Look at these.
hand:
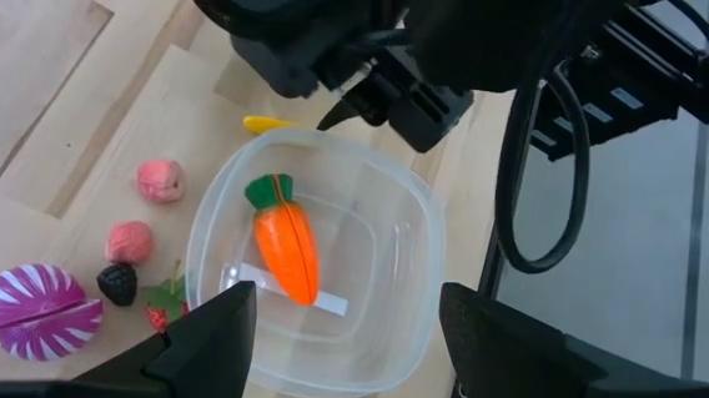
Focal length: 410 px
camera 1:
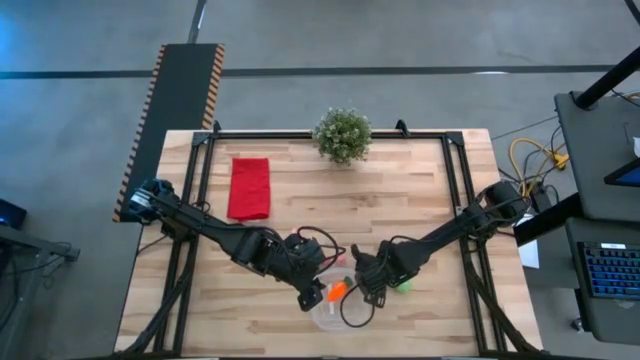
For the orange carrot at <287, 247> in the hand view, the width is 0.039 m.
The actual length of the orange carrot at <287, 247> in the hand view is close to 0.091 m.
